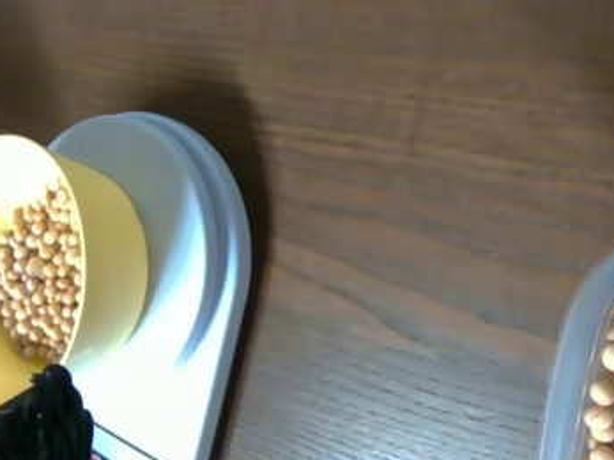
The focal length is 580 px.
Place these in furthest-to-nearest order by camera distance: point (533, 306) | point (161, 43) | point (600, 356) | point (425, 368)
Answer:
point (161, 43), point (425, 368), point (533, 306), point (600, 356)

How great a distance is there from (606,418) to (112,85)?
0.308 m

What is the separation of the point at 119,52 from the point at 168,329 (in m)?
0.176

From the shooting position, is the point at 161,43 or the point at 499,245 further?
the point at 161,43

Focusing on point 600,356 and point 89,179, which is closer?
point 600,356

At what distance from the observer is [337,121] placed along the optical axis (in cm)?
27.2

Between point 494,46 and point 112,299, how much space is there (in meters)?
0.192

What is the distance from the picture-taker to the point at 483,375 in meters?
0.233

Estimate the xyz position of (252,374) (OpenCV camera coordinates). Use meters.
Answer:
(-0.026, 0.070, 0.289)

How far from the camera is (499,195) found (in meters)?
0.233

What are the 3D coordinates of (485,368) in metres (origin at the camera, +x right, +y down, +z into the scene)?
(0.073, 0.057, 0.233)

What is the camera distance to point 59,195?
289 millimetres

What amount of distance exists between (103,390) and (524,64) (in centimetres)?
25.5

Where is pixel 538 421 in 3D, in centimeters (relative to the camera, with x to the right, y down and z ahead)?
(9.1, 7.5, 22.2)

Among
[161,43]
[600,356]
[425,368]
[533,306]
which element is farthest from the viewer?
[161,43]

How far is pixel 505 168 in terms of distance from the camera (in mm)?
232

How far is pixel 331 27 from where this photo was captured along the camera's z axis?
27.6 cm

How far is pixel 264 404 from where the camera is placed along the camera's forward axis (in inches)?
11.20

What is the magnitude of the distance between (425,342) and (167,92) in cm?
19.6

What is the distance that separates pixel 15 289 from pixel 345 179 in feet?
0.556

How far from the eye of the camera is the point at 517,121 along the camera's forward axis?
230 mm

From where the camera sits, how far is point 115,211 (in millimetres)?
255

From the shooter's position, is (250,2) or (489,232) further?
(250,2)
